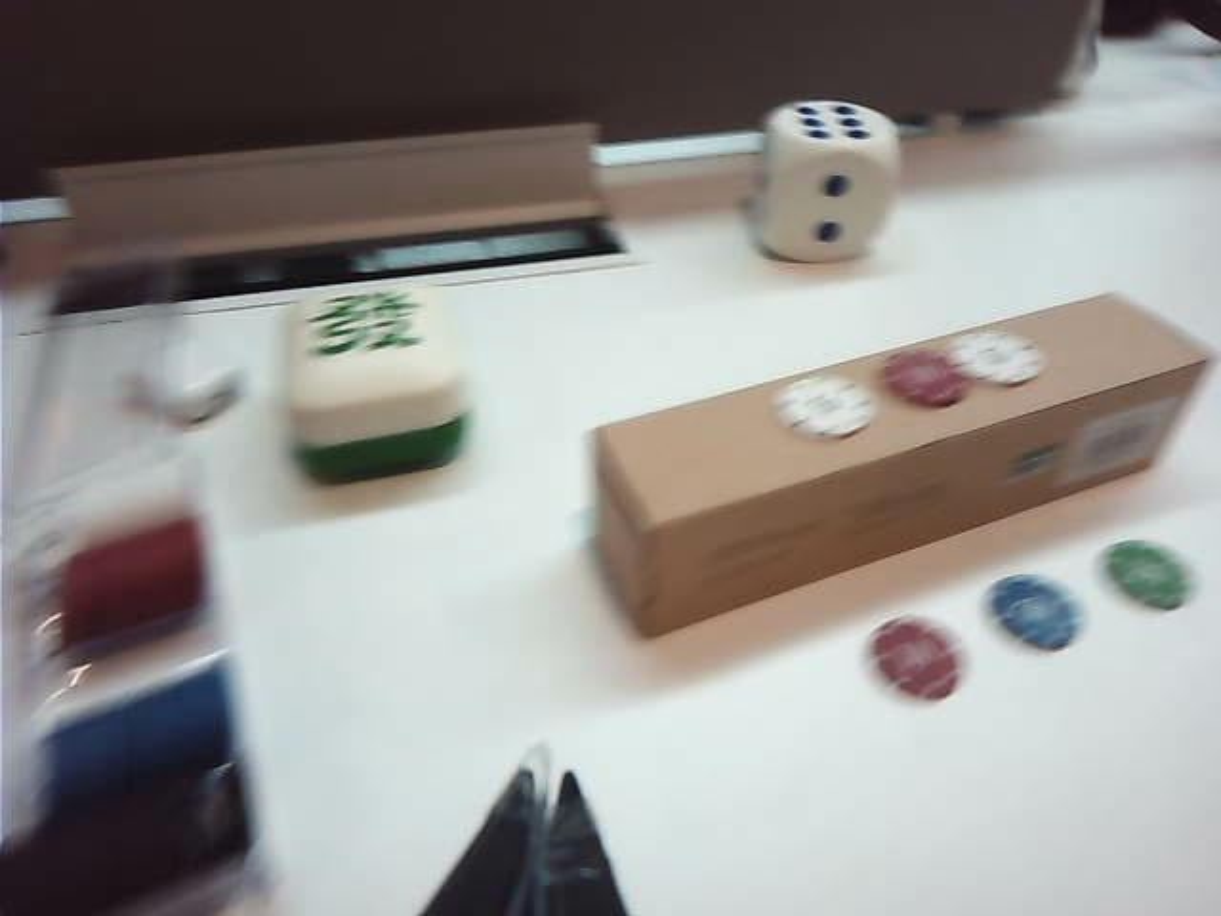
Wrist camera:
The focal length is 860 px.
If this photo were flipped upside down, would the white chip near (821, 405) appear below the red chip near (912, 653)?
Yes
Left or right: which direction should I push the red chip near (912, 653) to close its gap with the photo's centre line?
Left
